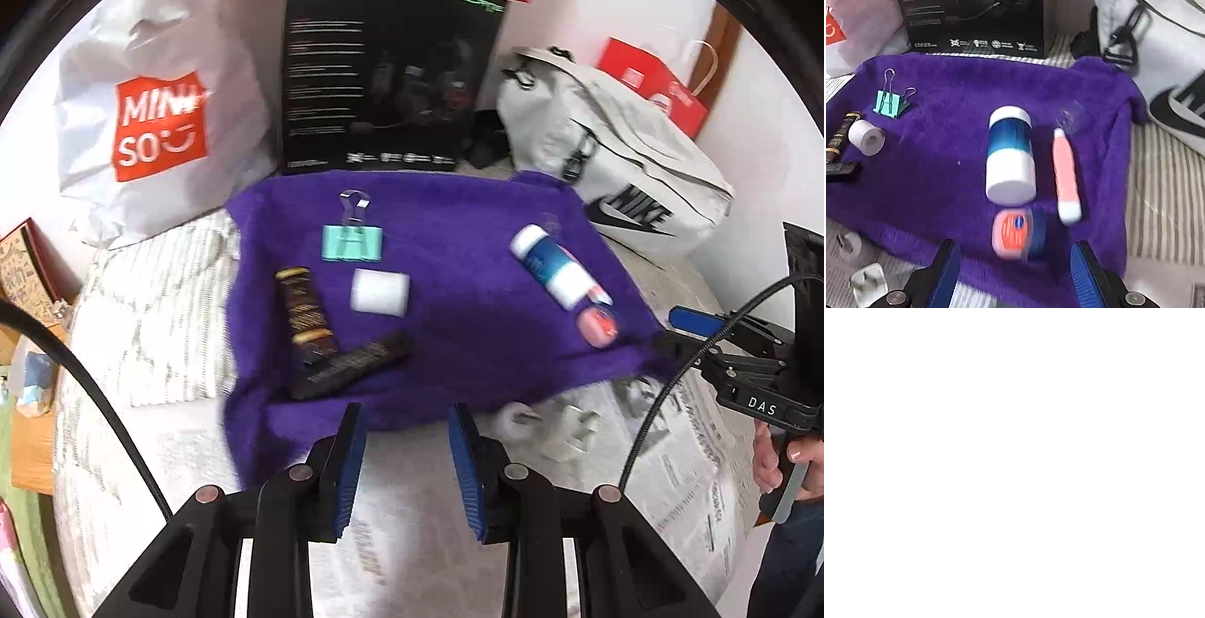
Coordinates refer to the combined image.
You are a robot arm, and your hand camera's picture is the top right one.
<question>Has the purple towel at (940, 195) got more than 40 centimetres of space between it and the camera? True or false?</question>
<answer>False</answer>
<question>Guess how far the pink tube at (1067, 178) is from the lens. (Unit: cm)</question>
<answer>Around 20.2 centimetres</answer>
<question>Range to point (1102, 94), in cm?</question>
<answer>Around 24.4 centimetres</answer>
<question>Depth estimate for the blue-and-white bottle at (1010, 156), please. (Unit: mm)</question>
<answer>Around 189 millimetres</answer>
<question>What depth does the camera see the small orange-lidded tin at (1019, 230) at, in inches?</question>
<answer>Around 6.6 inches</answer>
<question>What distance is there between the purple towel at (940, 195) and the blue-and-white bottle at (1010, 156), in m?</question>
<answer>Around 0.070 metres</answer>
